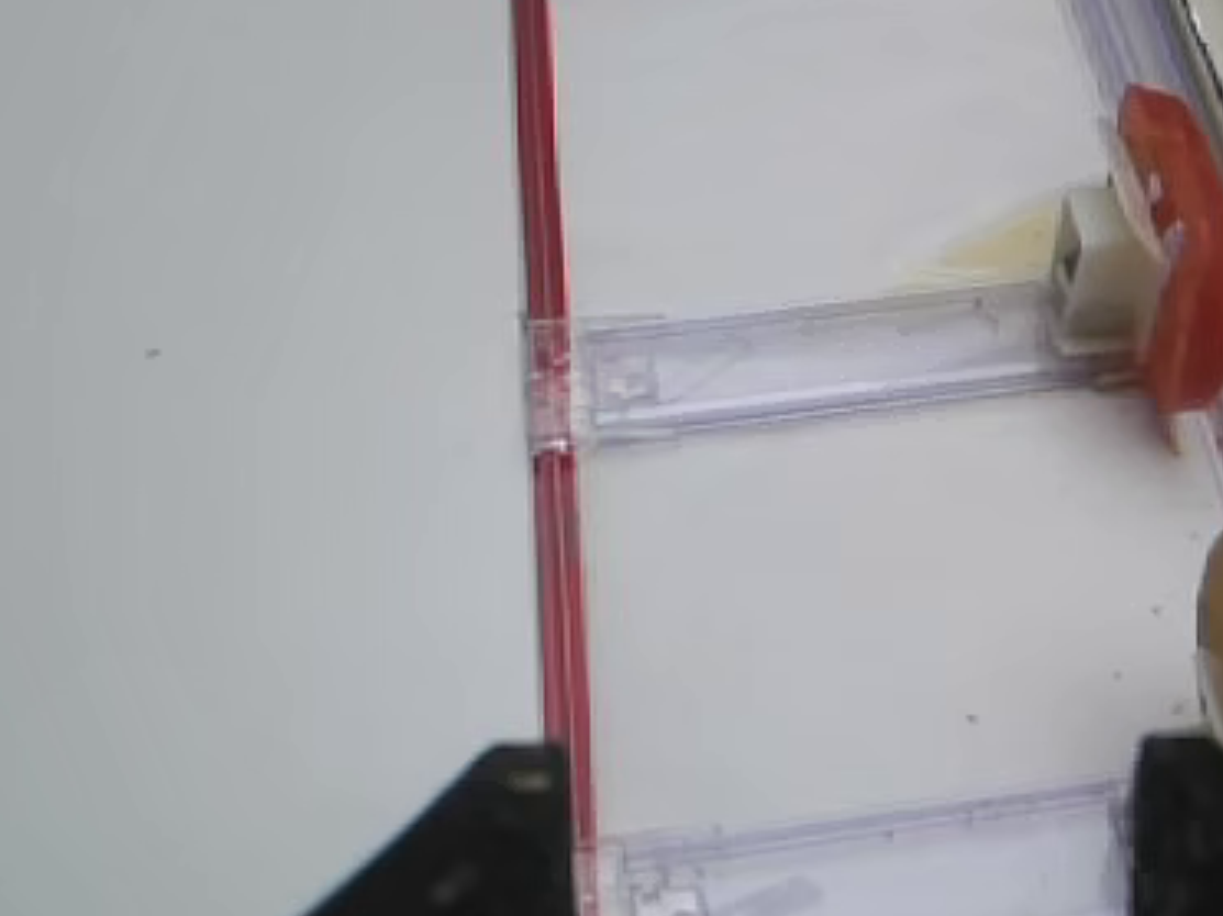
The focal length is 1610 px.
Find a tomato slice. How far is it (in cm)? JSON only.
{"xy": [1188, 357], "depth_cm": 35.7}
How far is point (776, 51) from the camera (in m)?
0.463
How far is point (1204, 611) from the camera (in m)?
0.300
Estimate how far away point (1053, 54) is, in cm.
46.5
